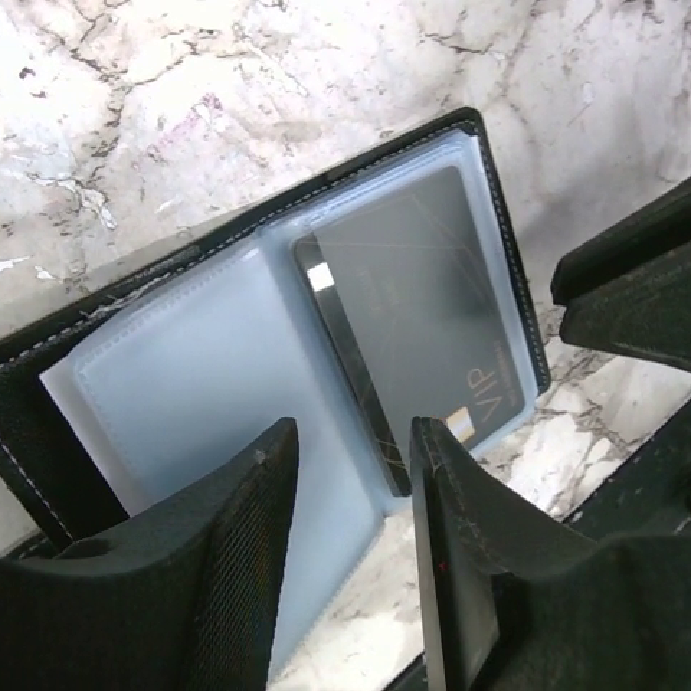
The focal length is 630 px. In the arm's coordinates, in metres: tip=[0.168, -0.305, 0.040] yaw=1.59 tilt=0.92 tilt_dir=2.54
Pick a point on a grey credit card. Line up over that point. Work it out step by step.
Grey credit card: pixel (393, 267)
Going straight down, the gripper lands at: (311, 413)
Offset right in the image ≈ 0.025 m
Offset up in the image ≈ 0.039 m
Image right, in the arm's axes = (cos(yaw), sin(yaw)) = (cos(1.59), sin(1.59)) = (-0.019, 1.000)
Image up, in the arm's axes = (-sin(yaw), cos(yaw)) = (-1.000, -0.019)
Move = offset right × image right + offset up × image up = 0.025 × (-0.019, 1.000) + 0.039 × (-1.000, -0.019) = (-0.039, 0.024) m
Target = tip + move = (0.168, -0.305) + (-0.039, 0.024) = (0.129, -0.281) m
Length of the move = √((-0.039)² + 0.024²) = 0.046 m
Lined up before moving (within 0.02 m)? 0.046 ≥ 0.02, so no
